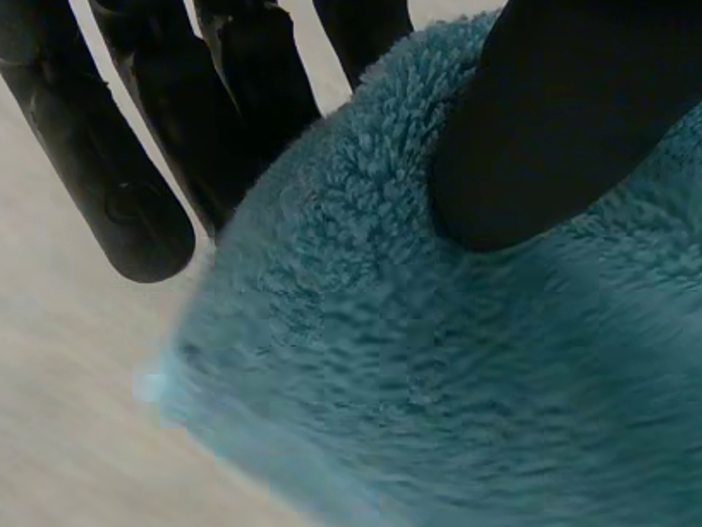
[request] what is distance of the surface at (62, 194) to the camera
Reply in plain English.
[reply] About 60.4cm from the camera.
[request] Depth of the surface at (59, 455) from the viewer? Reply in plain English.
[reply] It's roughly 55.8cm from the lens.
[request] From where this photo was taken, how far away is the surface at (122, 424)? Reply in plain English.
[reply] It's about 57.8cm away.
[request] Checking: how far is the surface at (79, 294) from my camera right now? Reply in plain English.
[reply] I'd estimate 59.0cm.
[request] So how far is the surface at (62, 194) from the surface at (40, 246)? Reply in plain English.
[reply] Somewhere around 5.1cm.
